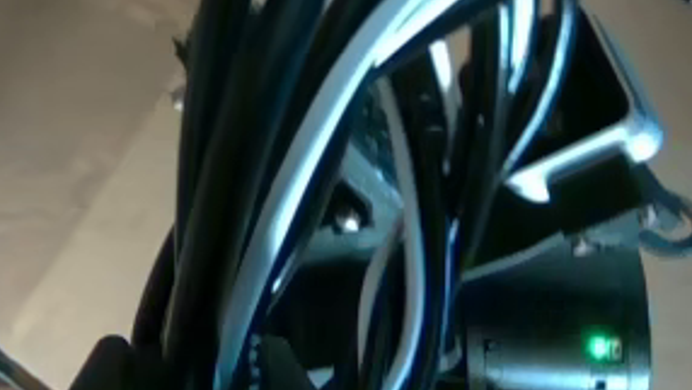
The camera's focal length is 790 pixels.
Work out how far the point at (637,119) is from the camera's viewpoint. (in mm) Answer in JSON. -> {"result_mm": 216}
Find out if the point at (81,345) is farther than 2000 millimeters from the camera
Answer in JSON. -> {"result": false}
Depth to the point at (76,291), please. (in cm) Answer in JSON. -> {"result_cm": 100.6}
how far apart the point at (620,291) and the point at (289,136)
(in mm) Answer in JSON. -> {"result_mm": 216}
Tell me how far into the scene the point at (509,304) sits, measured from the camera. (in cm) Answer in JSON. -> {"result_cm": 28.9}
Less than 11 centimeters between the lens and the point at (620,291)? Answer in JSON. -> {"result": false}
